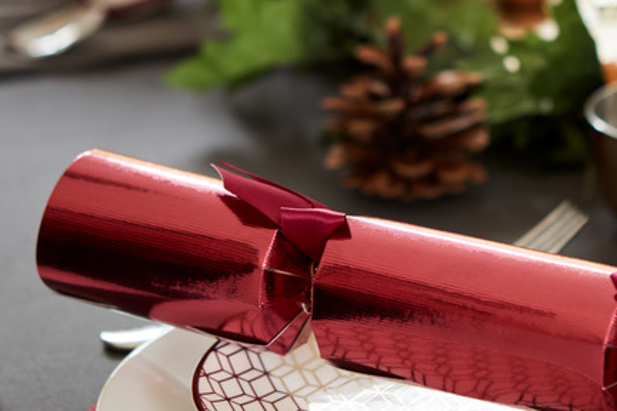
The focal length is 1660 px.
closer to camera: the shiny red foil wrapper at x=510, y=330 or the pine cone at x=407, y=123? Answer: shiny red foil wrapper
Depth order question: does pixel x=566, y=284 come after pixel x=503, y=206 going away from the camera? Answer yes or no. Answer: no
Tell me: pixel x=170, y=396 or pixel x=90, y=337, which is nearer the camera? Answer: pixel x=170, y=396
